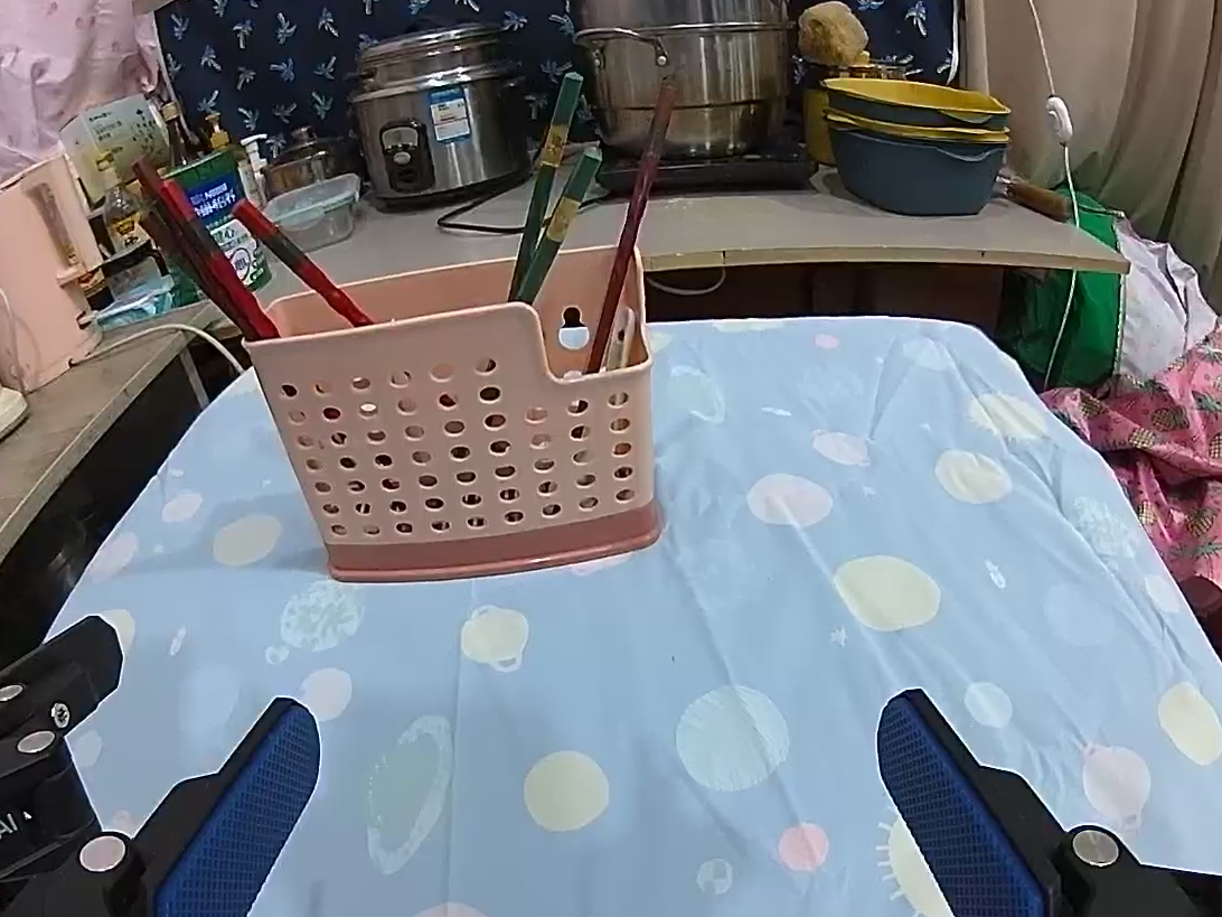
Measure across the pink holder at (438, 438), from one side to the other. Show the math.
True size: about 15.8 cm
Edges: (438, 269), (483, 573)
Size in pixels = sqrt((483 - 438)^2 + (573 - 269)^2) = 307 px
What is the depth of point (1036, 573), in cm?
31.3
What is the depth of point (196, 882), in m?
0.06
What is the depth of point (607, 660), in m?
0.31
